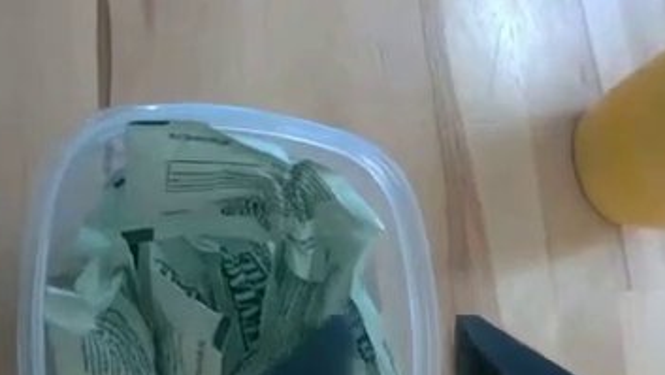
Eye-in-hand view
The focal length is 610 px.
Can you see whether the spot at (654, 49) or the spot at (520, 85) is farther from the camera?
=> the spot at (654, 49)
Camera distance of the spot at (526, 330)? A rough figure will do.
=> 0.23 m
So how far is the spot at (519, 317) from the spot at (447, 279)? A rough figure will do.
=> 0.04 m
The spot at (447, 279) is how far from the camera? A rough figure will do.
=> 0.22 m
